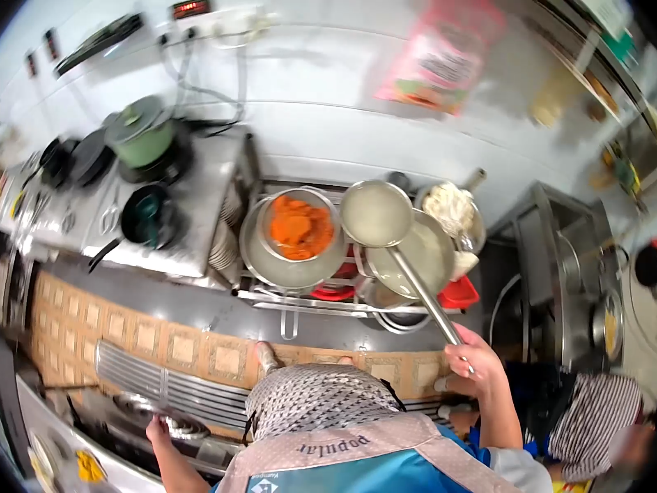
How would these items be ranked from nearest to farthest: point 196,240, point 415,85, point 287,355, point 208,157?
point 415,85, point 196,240, point 208,157, point 287,355

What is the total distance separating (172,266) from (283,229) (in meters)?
0.381

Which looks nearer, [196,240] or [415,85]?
[415,85]

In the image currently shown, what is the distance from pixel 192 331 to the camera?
1.299m

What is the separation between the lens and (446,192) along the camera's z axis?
1053 millimetres

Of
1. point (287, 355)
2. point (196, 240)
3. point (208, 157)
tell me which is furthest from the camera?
point (287, 355)

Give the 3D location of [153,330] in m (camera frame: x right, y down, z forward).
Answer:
(-1.102, 0.533, 1.246)

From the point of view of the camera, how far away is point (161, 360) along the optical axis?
117.9cm

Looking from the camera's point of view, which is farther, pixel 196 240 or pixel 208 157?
pixel 208 157

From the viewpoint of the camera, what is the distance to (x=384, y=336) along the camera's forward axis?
143.7 cm

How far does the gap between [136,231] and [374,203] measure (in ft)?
2.464

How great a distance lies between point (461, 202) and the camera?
3.363 ft

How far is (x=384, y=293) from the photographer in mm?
1391

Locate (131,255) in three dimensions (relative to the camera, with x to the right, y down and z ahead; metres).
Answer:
(-0.656, 0.029, 0.652)

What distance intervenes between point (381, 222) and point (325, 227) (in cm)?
38.4

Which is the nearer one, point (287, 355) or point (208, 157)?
point (208, 157)

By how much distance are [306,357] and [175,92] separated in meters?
1.414

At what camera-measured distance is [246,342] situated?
1303 mm

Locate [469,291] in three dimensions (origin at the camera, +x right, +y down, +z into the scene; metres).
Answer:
(0.615, 0.195, 0.967)

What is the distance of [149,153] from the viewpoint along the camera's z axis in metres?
0.639

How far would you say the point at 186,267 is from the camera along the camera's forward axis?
0.654 m

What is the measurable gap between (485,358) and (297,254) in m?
0.648

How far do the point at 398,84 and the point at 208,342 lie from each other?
1.513 m
